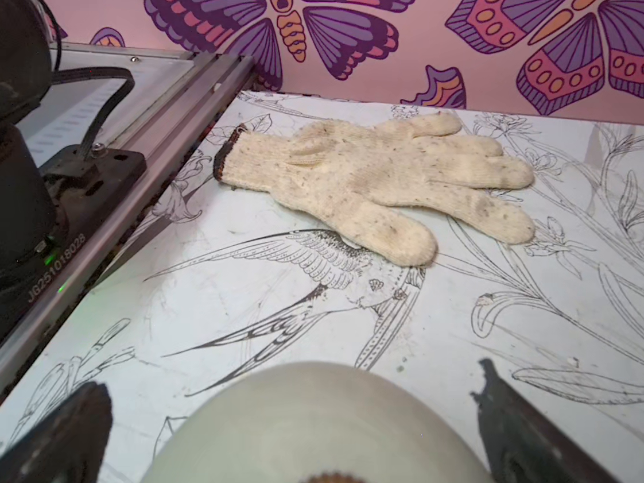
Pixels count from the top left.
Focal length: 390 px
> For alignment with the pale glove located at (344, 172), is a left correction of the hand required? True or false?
false
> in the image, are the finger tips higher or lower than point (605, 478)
higher
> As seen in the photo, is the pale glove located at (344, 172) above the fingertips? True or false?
true
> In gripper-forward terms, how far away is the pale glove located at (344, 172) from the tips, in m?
around 0.179 m
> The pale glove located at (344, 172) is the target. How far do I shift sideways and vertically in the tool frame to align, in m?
right: 0.035 m, down: 0.024 m
